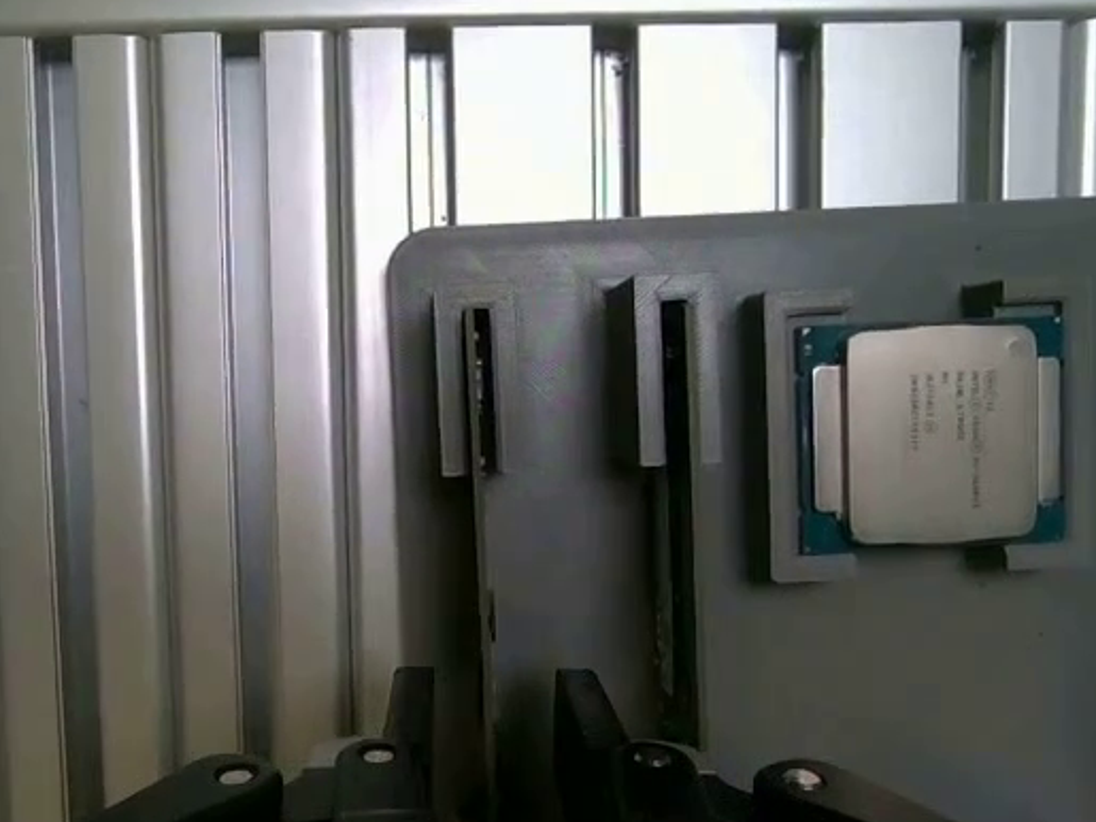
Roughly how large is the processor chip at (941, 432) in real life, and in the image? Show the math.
True size ≈ 4.2 cm
Edges: (940, 327), (943, 542)
Apparent size = √((943 − 940)² + (542 − 327)²) = 215 px
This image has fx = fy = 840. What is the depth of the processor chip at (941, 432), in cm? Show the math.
Depth = focal length × true size ÷ apparent size = 840 × 4.2 ÷ 215 = 16.4 cm
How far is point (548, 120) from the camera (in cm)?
17.9
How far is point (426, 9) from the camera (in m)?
0.18
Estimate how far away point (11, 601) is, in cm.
18.3
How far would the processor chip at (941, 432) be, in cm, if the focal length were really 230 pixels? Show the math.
Depth = focal length × true size ÷ apparent size = 230 × 4.2 ÷ 215 = 4.5 cm
